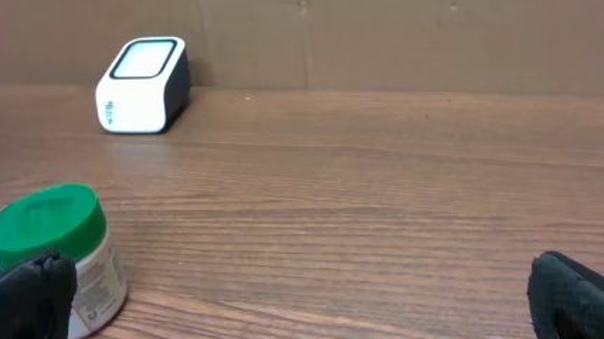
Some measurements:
Suppose a radar at the camera lens pinged once. Would the echo off the green-lidded jar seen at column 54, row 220 arrive after the echo off the white barcode scanner? Answer: No
Suppose the planner flips the frame vertically. Which side, right or left, holds the white barcode scanner? Answer: Left
In pixel coordinates with the origin at the top-left and y increasing downward, which has the smaller y value: the white barcode scanner or the green-lidded jar? Answer: The white barcode scanner
Which half of the photo, right or left, would you crop off to get rid of the white barcode scanner? Answer: Left
If this photo were flipped upside down, would the green-lidded jar appear below the white barcode scanner? Answer: No
If the two were slid sideways, each keeping its distance from the camera, until they overlapped in the picture, which of the green-lidded jar or the white barcode scanner would be on top? Answer: The green-lidded jar
